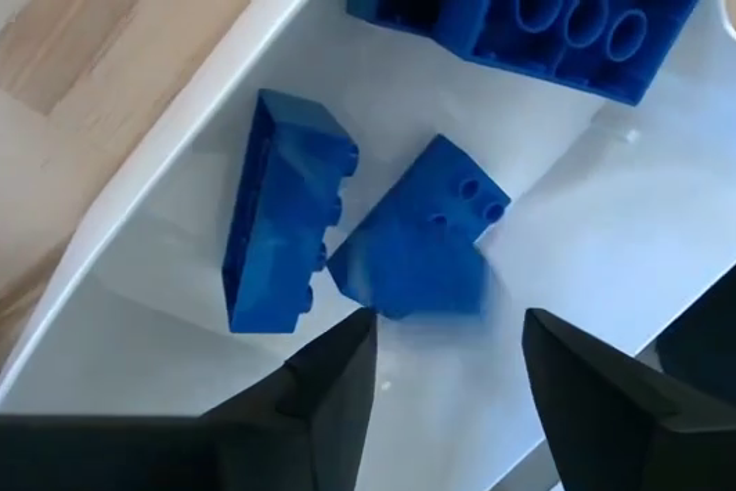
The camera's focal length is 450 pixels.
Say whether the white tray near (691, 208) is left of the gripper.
No.
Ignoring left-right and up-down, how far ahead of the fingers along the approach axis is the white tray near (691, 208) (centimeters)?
5.1
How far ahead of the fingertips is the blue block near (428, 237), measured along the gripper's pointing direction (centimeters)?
5.5
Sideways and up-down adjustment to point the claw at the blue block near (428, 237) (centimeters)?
0.6 to the left, then 0.6 up
